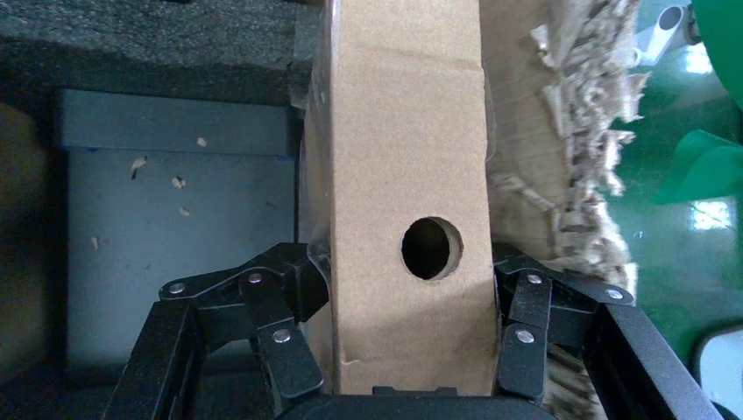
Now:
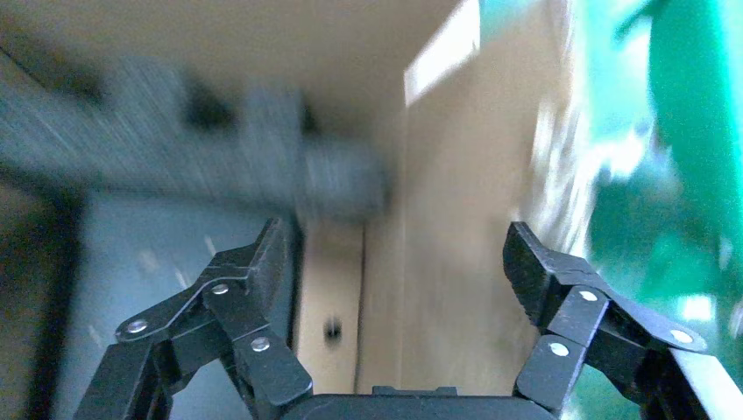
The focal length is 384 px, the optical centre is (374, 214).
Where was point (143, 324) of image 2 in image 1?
on the gripper
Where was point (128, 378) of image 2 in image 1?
on the gripper
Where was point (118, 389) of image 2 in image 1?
on the gripper
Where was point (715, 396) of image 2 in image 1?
on the gripper
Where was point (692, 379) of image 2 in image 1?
on the gripper
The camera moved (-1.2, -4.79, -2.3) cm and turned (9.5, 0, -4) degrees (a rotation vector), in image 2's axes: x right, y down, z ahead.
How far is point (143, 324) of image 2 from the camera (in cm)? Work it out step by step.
In image 1: it moves with the camera, so can't triangulate
Depth ≈ 9.3 cm
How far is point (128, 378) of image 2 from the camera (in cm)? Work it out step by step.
In image 1: it moves with the camera, so can't triangulate
Depth ≈ 7.6 cm
